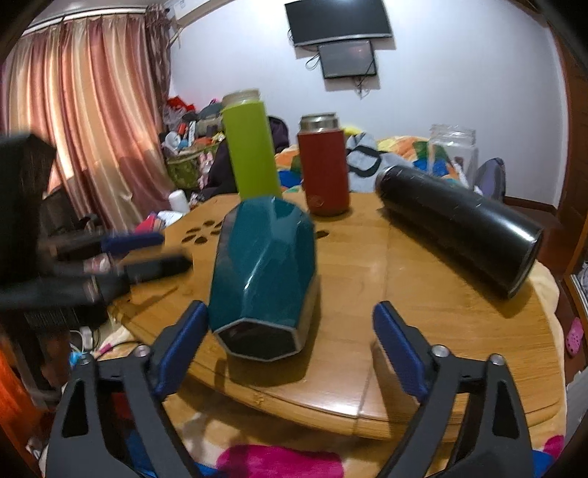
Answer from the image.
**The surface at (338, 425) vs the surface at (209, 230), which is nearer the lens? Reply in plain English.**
In the comparison between the surface at (338, 425) and the surface at (209, 230), the closer to the camera is the surface at (338, 425).

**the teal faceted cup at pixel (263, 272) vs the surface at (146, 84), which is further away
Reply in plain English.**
Of the teal faceted cup at pixel (263, 272) and the surface at (146, 84), the more distant from the viewpoint is the surface at (146, 84).

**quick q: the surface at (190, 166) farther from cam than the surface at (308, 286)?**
yes

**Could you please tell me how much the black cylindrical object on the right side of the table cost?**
Sorry, the photo can't show that.

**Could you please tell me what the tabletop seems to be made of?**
The tabletop seems to be made of wood with a glossy finish.

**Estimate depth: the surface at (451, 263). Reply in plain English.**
The distance from the camera to the surface at (451, 263) is 17.0 cm.

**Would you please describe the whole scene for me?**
A shiny table holds several objects, including a dark teal faceted one, a tall green one, a reddish-brown one, a black cylinder and a clear jar. Black gripper fingers reach in from the bottom, and another dark mechanical device is blurred on the left. Behind the table are a curtain, a pale wall with dark screen-like panels, and a pile of assorted items.

